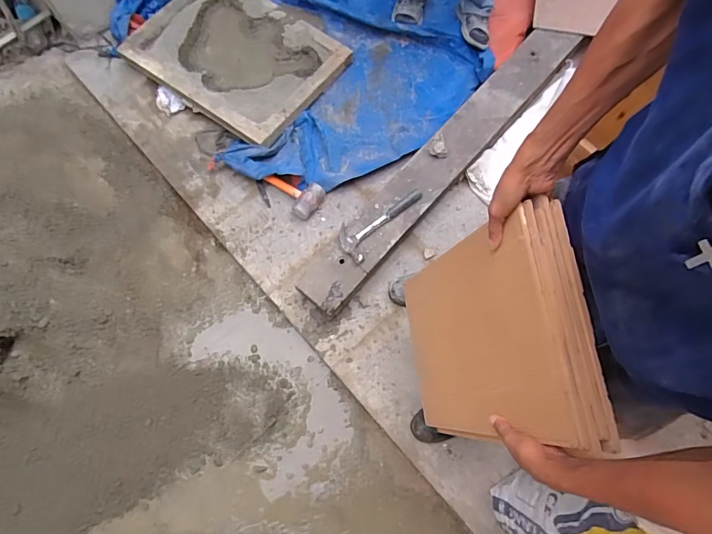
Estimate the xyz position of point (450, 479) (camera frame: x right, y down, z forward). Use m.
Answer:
(0.256, 0.574, 1.211)

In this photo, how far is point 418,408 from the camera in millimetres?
1266

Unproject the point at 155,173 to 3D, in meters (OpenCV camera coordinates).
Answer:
(-0.670, -0.314, 1.535)

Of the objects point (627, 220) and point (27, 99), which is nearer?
point (627, 220)

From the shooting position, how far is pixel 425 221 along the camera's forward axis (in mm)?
1465

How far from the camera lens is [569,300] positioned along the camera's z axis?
536 mm

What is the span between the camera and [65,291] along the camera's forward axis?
130.5cm

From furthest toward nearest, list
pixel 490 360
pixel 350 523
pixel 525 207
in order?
pixel 350 523 > pixel 490 360 > pixel 525 207

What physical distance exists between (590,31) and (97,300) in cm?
180.3

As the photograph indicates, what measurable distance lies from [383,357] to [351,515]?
0.424m

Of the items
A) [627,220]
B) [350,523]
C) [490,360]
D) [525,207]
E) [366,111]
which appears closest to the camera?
[627,220]

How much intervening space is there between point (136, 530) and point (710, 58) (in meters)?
1.476

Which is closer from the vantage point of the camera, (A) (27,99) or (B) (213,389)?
(B) (213,389)

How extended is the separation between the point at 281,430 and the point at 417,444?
382 mm

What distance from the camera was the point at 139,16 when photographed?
63.51 inches

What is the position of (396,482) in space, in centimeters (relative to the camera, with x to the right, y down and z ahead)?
(11.2, 58.7, 122.7)

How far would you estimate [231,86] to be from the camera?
154.0cm

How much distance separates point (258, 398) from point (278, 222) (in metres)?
0.546

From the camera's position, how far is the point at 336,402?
130.1cm

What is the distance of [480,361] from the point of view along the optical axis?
0.701m

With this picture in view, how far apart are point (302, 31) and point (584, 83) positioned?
4.519 ft

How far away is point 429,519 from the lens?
47.44 inches

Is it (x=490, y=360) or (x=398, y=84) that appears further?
(x=398, y=84)
